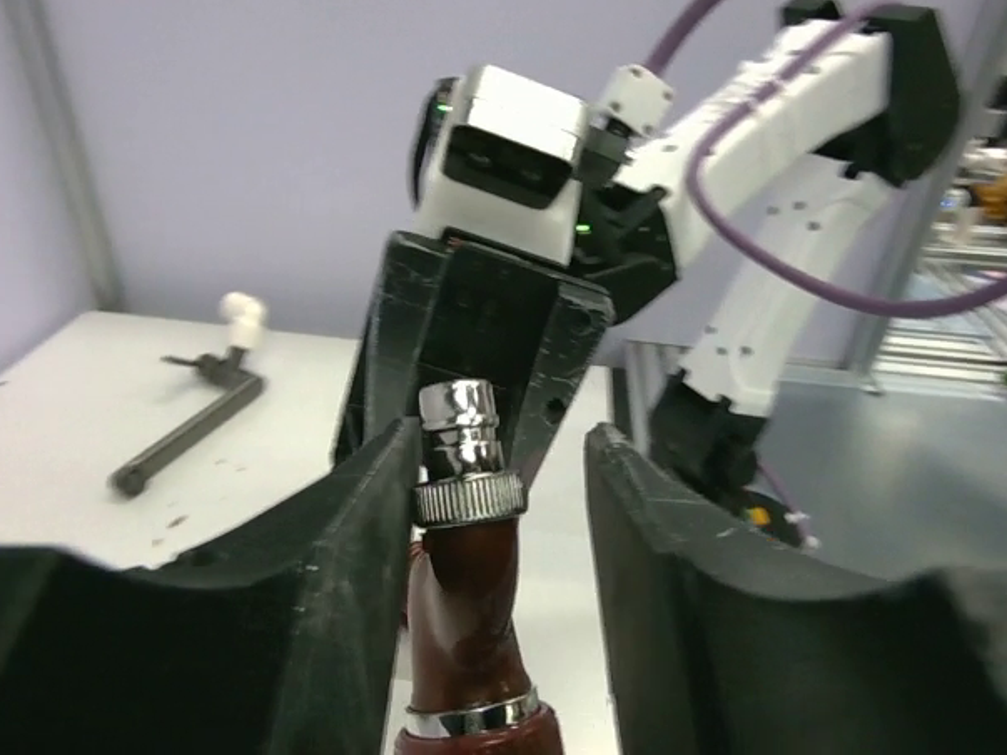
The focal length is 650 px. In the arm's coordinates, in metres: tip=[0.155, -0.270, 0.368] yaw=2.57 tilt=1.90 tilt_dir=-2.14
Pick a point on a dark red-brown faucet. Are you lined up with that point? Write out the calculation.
Dark red-brown faucet: pixel (476, 704)
Where the gripper would land if lowered vertically: (498, 438)
Error right in the picture ≈ -0.005 m
Error up in the picture ≈ -0.039 m
Picture right, in the arm's axes = (cos(yaw), sin(yaw)) = (cos(2.57), sin(2.57)) = (-0.841, 0.541)
Picture up, in the arm's axes = (-sin(yaw), cos(yaw)) = (-0.541, -0.841)
Move = error right * picture right + error up * picture up = -0.005 * (-0.841, 0.541) + (-0.039) * (-0.541, -0.841) = (0.025, 0.030) m
Goal = tip + move = (0.155, -0.270) + (0.025, 0.030) = (0.180, -0.240) m
Distance to move = sqrt(0.025^2 + 0.030^2) = 0.039 m
Lined up (within 0.02 m)? 0.039 >= 0.02, so no
